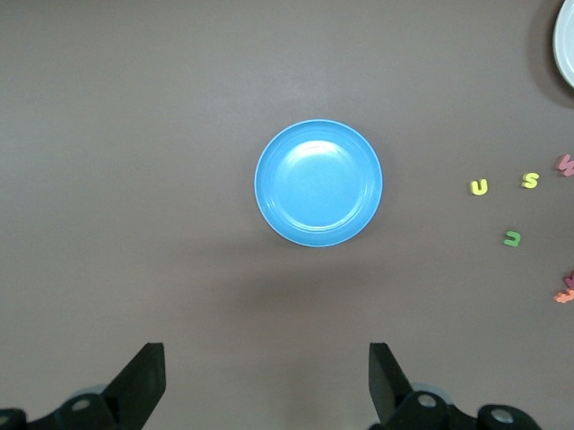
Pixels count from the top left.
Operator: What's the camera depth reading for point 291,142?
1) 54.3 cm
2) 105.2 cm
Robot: 1
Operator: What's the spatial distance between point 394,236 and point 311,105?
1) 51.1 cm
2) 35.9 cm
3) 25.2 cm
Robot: 3
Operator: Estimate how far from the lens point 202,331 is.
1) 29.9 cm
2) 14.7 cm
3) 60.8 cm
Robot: 3
